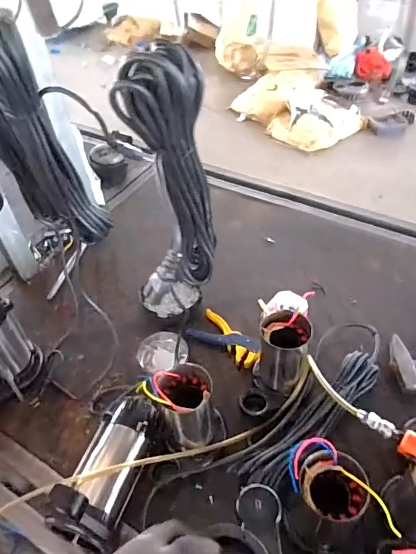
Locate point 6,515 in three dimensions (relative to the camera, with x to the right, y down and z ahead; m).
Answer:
(-0.340, 0.404, 0.739)

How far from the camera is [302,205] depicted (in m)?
1.335

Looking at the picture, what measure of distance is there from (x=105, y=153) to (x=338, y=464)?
3.722 feet

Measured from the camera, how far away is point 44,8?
417 mm

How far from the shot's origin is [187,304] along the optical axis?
3.390 feet

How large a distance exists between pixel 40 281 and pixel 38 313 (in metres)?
0.111

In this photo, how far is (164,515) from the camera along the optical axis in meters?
0.733

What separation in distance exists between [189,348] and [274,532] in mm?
471

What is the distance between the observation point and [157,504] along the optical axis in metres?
0.739

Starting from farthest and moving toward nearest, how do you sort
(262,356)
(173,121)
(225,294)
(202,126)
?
1. (202,126)
2. (225,294)
3. (262,356)
4. (173,121)

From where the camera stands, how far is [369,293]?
1071 mm

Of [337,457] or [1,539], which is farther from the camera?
[1,539]

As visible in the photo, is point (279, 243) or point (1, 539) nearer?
point (279, 243)

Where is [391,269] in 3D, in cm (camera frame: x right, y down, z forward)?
(46.2, -1.9, 110.4)

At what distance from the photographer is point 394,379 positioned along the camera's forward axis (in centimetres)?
86.7

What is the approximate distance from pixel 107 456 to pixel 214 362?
29.4 cm

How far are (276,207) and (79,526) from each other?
0.946 m

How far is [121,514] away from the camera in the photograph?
2.370ft

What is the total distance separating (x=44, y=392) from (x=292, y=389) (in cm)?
50.4

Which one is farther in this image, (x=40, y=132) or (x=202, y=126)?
(x=202, y=126)

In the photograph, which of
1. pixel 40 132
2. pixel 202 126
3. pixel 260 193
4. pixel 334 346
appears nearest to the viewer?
pixel 40 132

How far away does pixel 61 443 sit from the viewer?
0.836m

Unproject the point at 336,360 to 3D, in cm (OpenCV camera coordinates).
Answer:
(26.6, 17.3, 90.5)
